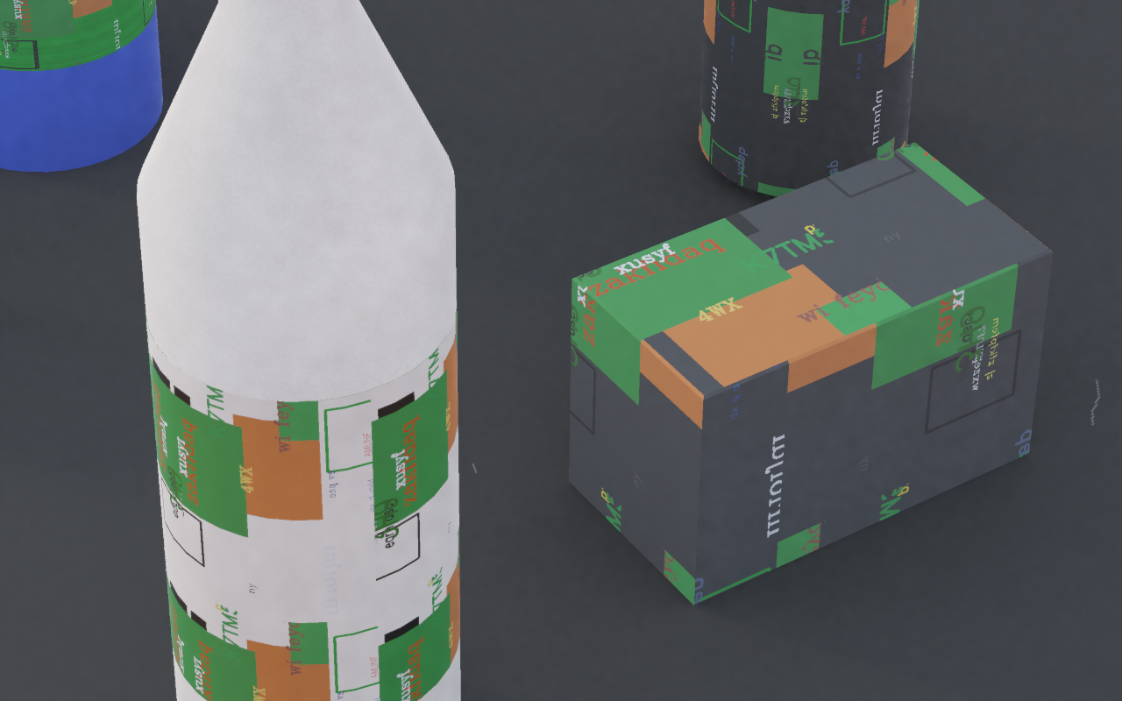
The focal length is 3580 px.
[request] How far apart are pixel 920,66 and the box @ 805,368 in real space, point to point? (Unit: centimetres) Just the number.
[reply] 27.0
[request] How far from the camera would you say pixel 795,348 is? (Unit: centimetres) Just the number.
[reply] 98.4
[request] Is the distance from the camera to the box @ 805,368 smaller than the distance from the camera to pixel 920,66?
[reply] Yes.
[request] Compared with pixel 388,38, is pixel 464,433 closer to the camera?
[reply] Yes.
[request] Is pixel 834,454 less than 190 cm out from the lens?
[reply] Yes.
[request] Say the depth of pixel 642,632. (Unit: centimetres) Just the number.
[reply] 100.7
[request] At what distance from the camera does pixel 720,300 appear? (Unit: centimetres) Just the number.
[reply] 100.0
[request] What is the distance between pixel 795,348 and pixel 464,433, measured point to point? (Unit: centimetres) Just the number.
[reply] 13.2
